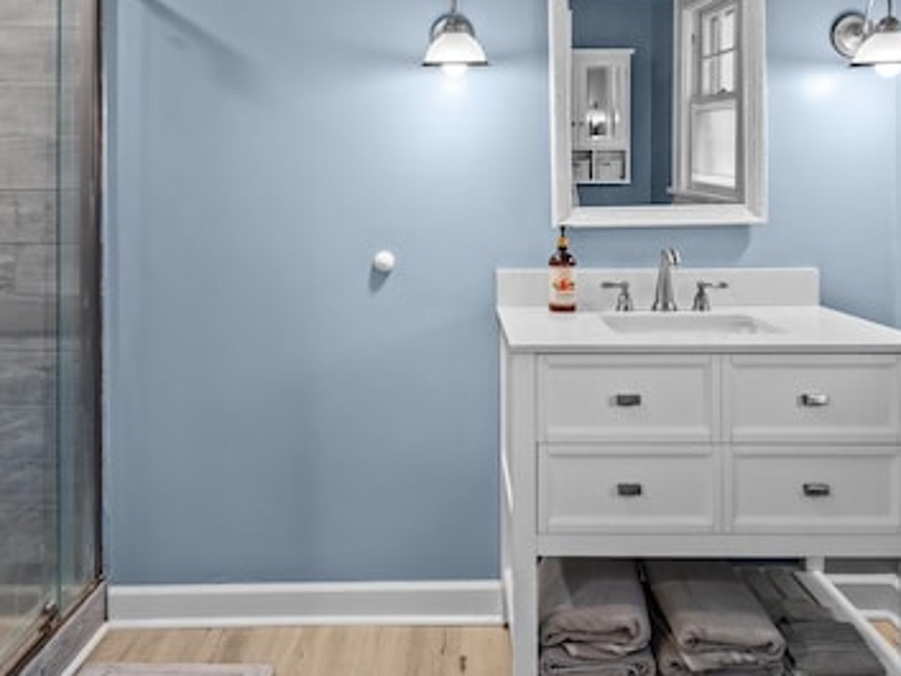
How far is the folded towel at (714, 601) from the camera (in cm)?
242.4
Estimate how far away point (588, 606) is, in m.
2.402
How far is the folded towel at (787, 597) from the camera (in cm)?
262.3
